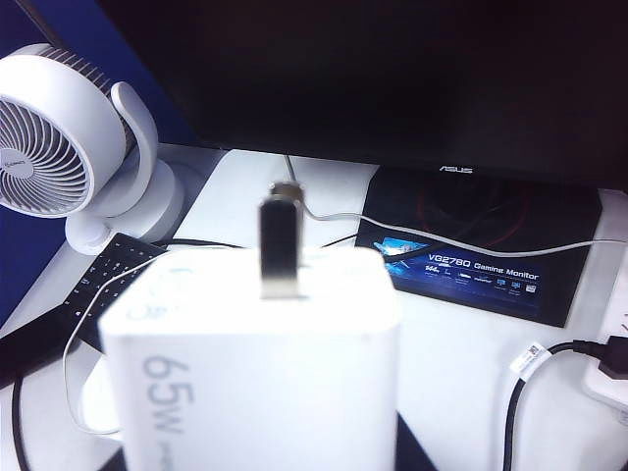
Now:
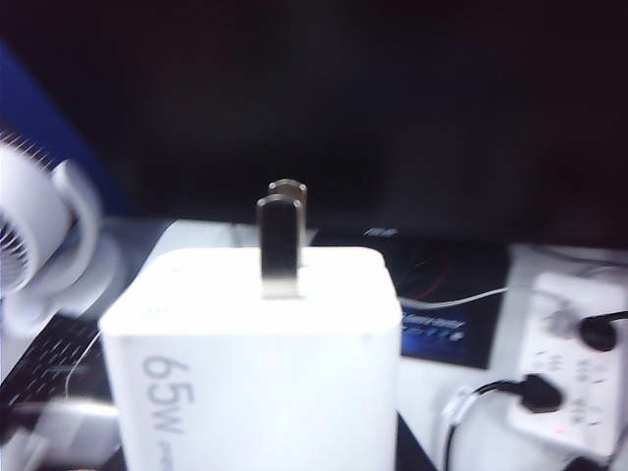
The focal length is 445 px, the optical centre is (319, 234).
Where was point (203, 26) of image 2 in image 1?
out of view
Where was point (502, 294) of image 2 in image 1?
[590, 247]
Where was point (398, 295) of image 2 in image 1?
[463, 243]
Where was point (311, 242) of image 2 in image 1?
[373, 179]
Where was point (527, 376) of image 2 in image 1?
[609, 338]
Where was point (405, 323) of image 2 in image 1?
[473, 271]
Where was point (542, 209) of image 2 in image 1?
out of view
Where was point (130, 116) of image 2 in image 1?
[187, 24]
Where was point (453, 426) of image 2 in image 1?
[522, 382]
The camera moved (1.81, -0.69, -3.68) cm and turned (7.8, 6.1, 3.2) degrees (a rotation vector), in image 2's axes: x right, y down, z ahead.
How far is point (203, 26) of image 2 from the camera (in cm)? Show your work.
Same point in image 1: out of view, so can't triangulate
Depth by eye ~ 33.7 cm
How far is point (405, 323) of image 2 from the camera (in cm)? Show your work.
Same point in image 1: (473, 271)
Lens distortion: small
With the camera's turn undone = (473, 271) rotated by (-7.8, -6.1, -3.2) degrees = (427, 324)
Disparity in x = 427 - 405 = 22 px
Pixels from centre = 427 - 319 = 108 px
Depth = (focal length * move right - pixels from centre * move ahead) / disparity = (445 * 1.81 - 108 * (-3.68)) / 22 = (805.45 - (-397.44)) / 22 = 1202.89 / 22 = 54.7 cm
